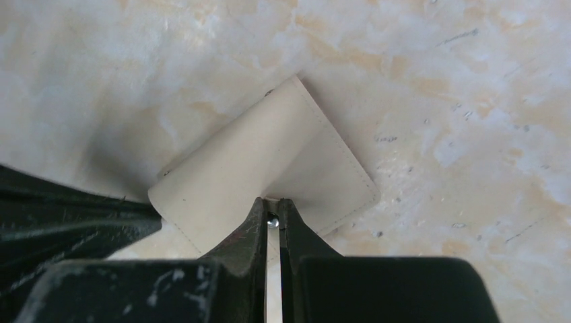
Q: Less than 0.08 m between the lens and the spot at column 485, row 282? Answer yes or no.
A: no
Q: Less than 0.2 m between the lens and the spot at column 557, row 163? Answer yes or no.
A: yes
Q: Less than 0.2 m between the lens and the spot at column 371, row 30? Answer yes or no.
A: yes
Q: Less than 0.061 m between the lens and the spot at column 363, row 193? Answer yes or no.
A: no
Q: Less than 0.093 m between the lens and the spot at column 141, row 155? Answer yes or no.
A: no
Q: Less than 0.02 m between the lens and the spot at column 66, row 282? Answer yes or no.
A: no
